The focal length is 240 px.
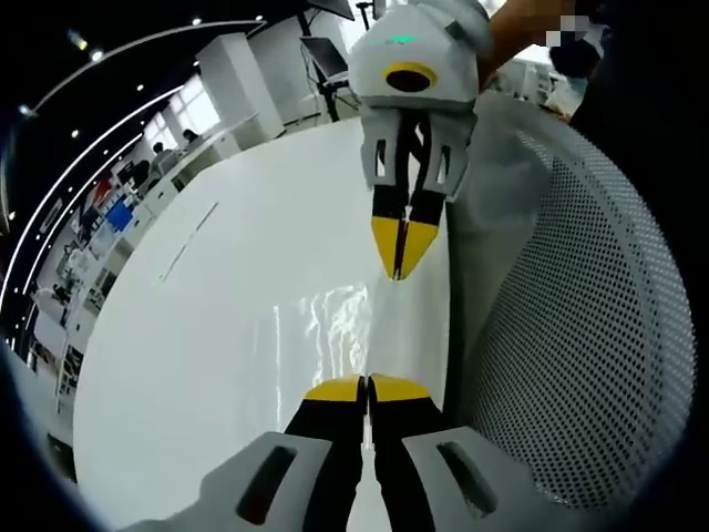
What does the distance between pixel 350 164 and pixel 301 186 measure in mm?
112

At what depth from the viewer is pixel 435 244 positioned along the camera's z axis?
0.27 meters

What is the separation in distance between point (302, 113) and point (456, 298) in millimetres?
5465

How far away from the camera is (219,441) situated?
17.1 cm

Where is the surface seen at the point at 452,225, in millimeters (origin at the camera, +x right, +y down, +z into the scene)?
(118, -54, 284)

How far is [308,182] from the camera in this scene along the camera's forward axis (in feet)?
1.50

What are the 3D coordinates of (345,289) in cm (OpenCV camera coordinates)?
(-1.8, 2.5, 26.2)

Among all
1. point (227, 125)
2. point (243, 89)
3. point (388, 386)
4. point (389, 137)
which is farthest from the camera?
point (227, 125)

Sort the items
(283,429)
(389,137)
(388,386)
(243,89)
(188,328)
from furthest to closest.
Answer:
(243,89), (188,328), (283,429), (389,137), (388,386)

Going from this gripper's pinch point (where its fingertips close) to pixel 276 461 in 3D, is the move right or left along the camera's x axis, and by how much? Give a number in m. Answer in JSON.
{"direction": "left", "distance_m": 0.020}

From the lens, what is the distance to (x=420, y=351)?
0.20 metres

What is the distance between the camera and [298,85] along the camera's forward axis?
3.75 m

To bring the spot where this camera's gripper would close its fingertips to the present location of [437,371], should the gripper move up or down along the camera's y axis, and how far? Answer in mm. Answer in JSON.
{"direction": "down", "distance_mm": 39}

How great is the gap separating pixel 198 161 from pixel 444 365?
368.2 cm

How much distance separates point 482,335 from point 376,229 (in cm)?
13.5

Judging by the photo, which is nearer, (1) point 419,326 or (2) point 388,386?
(2) point 388,386

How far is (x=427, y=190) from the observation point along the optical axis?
15.0 cm

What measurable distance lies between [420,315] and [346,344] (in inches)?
3.03

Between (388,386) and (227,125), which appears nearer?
(388,386)

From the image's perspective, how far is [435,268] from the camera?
0.25m

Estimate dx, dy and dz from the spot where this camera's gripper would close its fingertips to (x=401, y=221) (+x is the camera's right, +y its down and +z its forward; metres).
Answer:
(0.031, -0.083, 0.039)

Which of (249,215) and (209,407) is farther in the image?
(249,215)

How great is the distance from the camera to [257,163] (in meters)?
0.68

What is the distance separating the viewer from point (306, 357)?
221 mm

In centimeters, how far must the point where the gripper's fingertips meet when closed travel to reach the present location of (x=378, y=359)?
8.6

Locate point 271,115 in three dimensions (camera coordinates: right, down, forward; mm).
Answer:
(-1814, -3081, 3814)

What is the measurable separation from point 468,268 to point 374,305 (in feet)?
0.35
